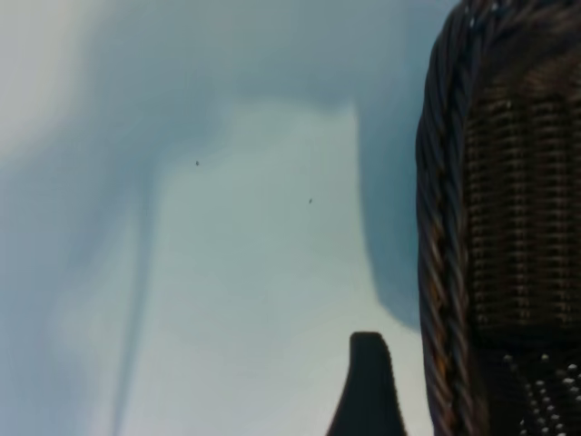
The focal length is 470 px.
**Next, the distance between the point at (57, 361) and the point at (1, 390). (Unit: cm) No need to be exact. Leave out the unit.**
3

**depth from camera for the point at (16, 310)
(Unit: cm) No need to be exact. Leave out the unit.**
25

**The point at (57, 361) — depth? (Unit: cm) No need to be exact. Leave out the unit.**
25

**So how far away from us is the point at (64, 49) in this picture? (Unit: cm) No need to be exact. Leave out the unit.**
24

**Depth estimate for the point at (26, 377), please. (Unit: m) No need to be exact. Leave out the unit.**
0.25

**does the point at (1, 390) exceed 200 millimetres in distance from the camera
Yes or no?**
yes

